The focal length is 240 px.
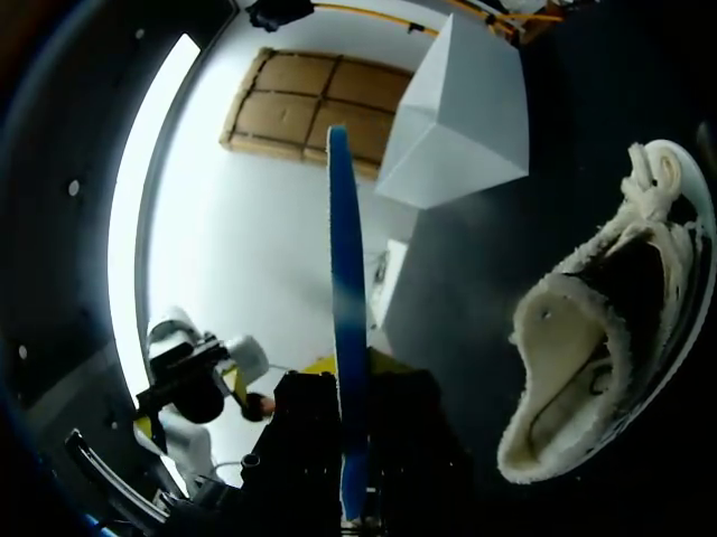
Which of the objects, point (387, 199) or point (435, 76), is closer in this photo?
point (435, 76)

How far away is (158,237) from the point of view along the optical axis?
1.428 metres

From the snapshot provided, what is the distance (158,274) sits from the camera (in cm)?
148.3

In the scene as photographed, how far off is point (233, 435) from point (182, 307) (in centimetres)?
134.8

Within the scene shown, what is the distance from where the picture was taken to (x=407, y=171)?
0.378 m

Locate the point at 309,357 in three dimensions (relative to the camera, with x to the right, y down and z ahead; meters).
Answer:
(-0.352, 0.682, 1.623)

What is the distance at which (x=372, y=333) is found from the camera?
1.627 metres

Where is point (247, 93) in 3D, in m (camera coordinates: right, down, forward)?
(-0.727, -1.123, 1.129)

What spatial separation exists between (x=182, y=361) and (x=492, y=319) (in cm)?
37.1

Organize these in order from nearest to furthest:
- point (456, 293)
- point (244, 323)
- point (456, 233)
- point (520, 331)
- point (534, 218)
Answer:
point (520, 331) → point (534, 218) → point (456, 293) → point (456, 233) → point (244, 323)

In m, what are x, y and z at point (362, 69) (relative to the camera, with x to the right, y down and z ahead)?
(0.029, -1.231, 1.127)

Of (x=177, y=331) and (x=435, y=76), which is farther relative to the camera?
(x=435, y=76)

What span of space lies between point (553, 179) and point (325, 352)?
1.679 metres

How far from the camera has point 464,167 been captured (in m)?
0.290

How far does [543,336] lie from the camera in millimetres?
101

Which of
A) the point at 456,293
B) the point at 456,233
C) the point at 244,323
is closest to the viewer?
the point at 456,293

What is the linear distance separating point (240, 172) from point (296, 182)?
41.6 cm

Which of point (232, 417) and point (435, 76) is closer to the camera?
point (435, 76)

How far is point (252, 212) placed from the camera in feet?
4.673

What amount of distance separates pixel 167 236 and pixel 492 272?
2055mm

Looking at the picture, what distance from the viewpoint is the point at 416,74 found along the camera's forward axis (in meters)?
0.415

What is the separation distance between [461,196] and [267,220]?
51.26 inches

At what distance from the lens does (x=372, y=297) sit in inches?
59.19
